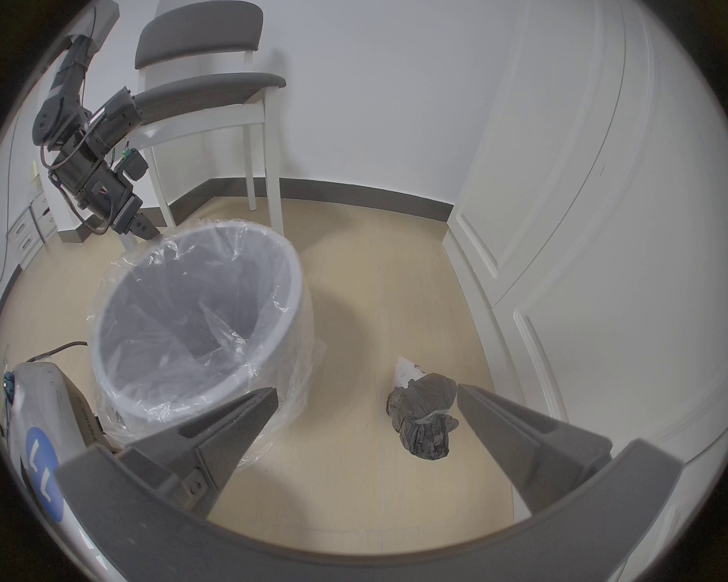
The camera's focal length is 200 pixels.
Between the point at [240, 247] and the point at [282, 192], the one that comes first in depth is the point at [240, 247].
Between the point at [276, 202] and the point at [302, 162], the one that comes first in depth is the point at [276, 202].
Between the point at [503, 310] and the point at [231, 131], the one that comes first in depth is the point at [503, 310].
